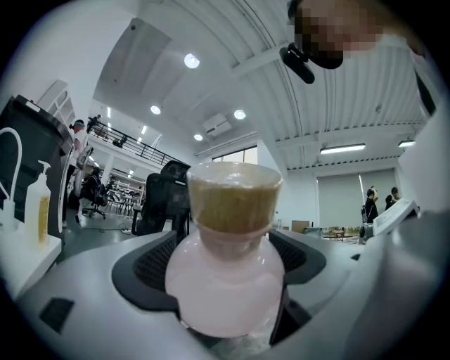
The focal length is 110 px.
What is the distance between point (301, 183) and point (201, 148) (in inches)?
240.48

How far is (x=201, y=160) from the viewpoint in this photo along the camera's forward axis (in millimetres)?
7271

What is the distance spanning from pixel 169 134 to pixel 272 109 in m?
5.781

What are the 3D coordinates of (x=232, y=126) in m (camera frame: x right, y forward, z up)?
(0.450, 5.388, 2.862)

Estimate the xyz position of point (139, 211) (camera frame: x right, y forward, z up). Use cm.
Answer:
(-85.3, 88.5, -32.7)

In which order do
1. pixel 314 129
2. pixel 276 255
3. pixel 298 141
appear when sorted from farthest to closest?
pixel 298 141, pixel 314 129, pixel 276 255

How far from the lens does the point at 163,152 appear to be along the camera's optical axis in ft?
17.920

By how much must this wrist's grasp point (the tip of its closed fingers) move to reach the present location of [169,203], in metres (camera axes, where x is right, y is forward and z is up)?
(-0.515, 0.796, -0.167)

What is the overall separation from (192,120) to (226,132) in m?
1.932

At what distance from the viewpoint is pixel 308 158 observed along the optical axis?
278.3 cm

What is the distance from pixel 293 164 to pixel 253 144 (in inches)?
98.37

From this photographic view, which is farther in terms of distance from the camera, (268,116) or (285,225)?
(285,225)

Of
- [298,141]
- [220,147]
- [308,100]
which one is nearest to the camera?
[308,100]

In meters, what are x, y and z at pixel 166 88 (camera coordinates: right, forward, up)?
(-2.548, 3.491, 4.018)

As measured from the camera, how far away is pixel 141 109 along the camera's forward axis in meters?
4.011

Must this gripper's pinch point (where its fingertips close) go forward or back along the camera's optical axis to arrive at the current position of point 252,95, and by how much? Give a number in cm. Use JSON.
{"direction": "forward", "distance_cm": 128.3}

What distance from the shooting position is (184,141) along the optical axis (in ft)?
20.984

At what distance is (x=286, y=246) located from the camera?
0.216 ft

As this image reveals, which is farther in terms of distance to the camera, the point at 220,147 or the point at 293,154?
the point at 220,147

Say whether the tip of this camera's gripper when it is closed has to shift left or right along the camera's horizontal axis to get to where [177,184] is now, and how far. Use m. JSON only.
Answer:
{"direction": "left", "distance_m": 0.420}

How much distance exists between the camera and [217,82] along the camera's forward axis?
10.590 feet

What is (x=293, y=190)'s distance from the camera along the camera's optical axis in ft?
11.437

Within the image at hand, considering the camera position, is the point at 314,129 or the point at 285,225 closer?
the point at 314,129

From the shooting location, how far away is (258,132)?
6.564 ft

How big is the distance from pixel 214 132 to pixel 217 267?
6.269m

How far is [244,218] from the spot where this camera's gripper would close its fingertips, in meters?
0.068

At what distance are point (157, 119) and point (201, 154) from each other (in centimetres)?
343.3
